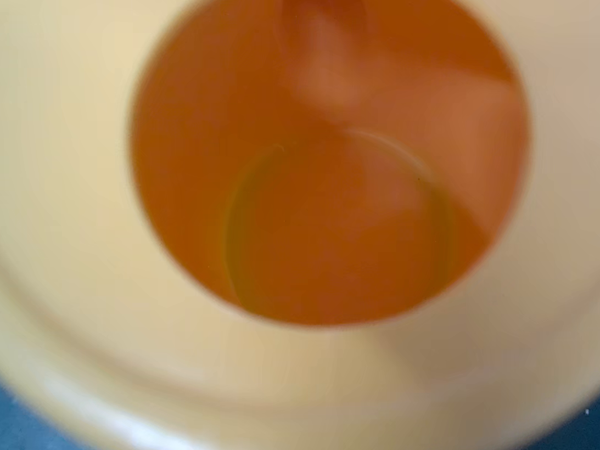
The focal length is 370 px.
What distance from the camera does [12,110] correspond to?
0.196 feet

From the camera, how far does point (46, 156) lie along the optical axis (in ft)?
0.19

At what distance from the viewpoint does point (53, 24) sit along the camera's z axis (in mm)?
61

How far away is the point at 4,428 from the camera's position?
16.8 cm

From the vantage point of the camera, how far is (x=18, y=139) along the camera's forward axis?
0.06 metres

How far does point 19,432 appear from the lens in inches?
6.58

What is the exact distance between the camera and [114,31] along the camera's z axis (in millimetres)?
60
